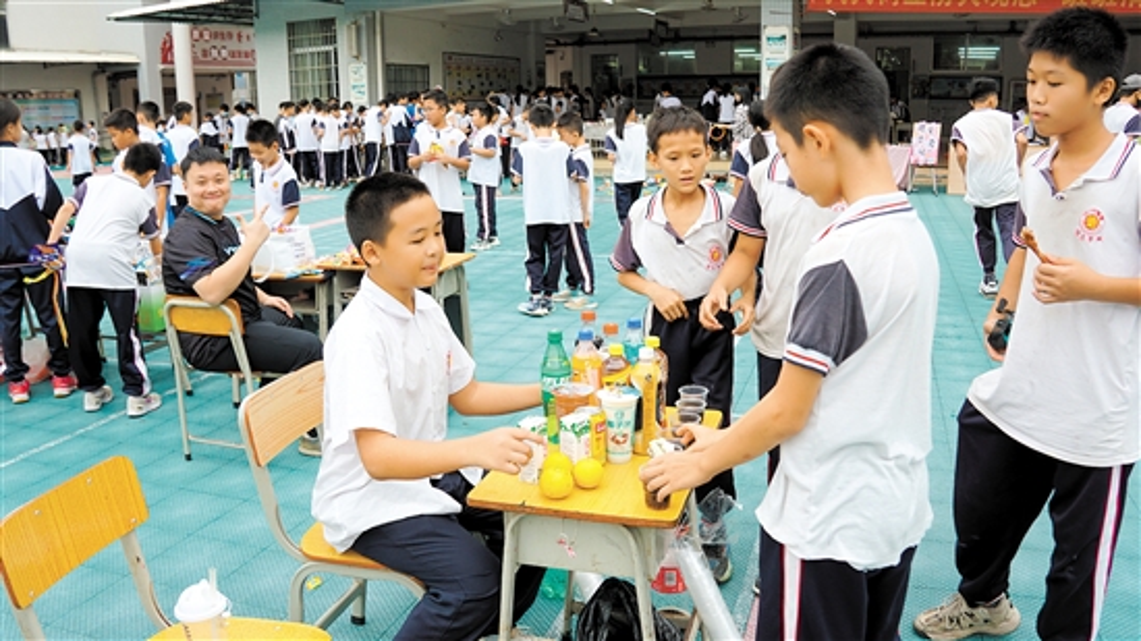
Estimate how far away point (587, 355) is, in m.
2.312
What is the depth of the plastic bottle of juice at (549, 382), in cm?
231.2
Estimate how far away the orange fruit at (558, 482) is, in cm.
197.5
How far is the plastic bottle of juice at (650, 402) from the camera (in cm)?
227.0
